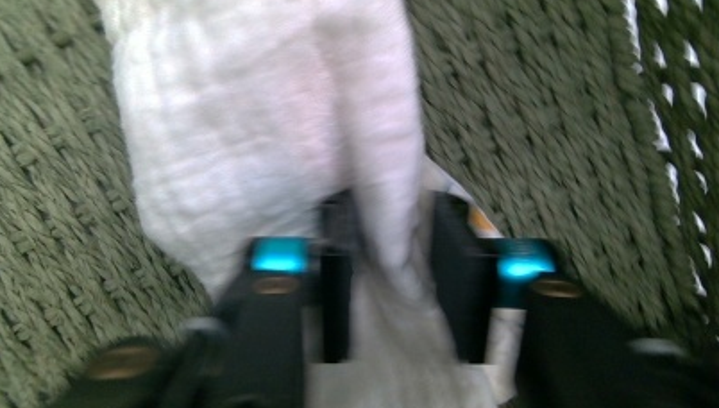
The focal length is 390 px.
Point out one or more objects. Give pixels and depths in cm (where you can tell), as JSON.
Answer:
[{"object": "basket wall", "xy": [532, 108], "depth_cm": 11.5}, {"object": "cloth", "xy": [263, 126]}]

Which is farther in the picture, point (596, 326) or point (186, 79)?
point (186, 79)

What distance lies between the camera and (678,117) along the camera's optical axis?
0.11 m

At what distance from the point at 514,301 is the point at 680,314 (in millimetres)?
102

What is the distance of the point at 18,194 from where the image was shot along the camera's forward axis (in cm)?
10.9

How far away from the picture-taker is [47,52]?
10.1cm

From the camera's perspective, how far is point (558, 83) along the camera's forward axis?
4.51 inches

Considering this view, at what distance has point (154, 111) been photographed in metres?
0.09

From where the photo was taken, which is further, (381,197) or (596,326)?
(381,197)

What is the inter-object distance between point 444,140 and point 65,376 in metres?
0.14

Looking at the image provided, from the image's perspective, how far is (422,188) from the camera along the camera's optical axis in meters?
0.10

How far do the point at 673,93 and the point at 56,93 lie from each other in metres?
0.17

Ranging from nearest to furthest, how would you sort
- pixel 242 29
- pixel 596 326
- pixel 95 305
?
pixel 596 326 < pixel 242 29 < pixel 95 305

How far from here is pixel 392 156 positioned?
92 millimetres

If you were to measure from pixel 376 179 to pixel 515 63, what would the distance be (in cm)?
5.8

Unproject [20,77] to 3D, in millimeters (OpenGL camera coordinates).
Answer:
(-91, 34, -102)

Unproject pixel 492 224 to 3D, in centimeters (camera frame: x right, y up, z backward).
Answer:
(4.2, -0.6, -12.2)

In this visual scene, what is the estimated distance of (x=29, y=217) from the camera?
0.11m
